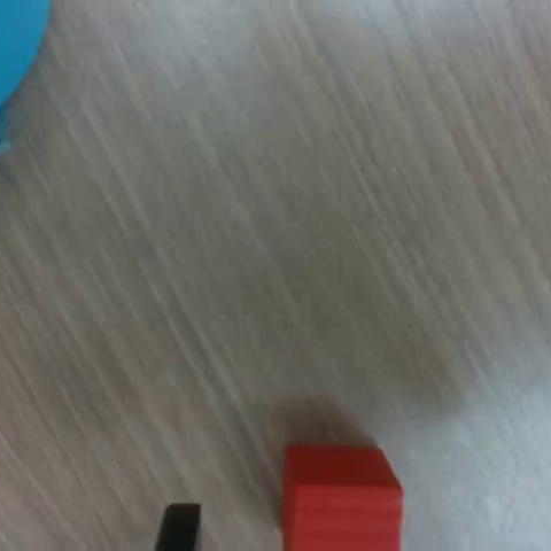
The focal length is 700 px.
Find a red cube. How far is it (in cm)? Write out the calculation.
Location: (343, 493)
Opposite edges: (284, 497), (402, 497)
Apparent size = 402 - 284 = 118 px
Actual size ≈ 2.8 cm
Distance = focal length * actual size / apparent size = 700 * 2.8 / 118 = 16.6 cm
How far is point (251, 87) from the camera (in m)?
0.170
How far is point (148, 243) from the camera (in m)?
0.174
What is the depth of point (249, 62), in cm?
16.9
